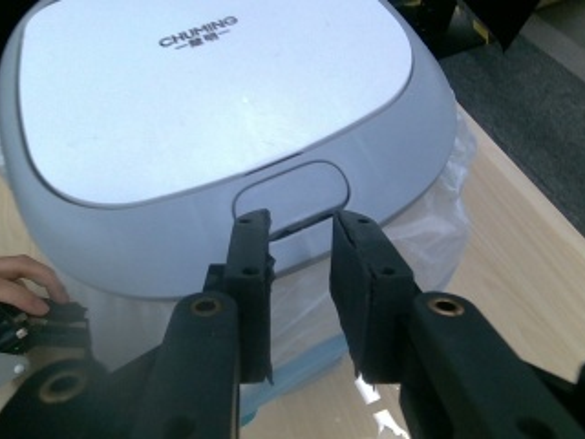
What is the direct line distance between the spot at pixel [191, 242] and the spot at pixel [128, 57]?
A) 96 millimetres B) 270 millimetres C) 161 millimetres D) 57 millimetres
A) 96 millimetres
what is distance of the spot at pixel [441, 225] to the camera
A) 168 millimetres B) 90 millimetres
A) 168 millimetres
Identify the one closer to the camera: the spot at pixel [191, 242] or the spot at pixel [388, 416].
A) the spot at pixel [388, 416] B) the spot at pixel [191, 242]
B) the spot at pixel [191, 242]
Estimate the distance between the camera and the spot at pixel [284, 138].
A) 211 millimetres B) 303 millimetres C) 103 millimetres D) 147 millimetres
D) 147 millimetres
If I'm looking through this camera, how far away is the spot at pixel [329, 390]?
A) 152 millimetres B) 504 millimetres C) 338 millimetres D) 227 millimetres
C) 338 millimetres
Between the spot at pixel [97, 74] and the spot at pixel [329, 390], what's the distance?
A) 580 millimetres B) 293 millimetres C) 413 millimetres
B) 293 millimetres
